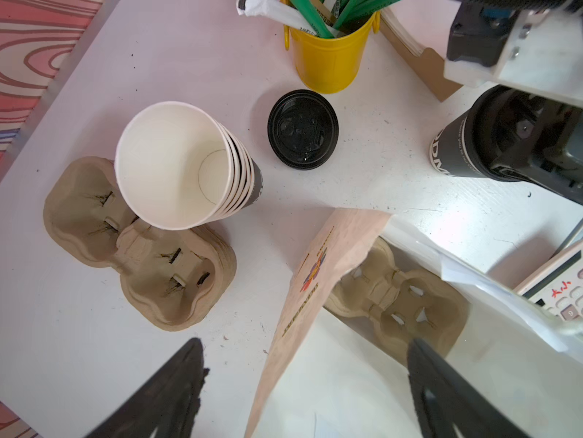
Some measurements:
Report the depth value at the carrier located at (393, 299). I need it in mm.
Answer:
about 326 millimetres
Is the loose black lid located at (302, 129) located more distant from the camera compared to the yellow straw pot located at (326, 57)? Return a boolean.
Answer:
true
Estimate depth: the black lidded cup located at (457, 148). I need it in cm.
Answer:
about 25.4 centimetres
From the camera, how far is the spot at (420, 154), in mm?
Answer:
about 335 millimetres
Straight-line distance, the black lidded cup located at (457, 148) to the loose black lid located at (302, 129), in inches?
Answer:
about 7.2 inches
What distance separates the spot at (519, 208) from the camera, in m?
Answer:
about 0.324 metres
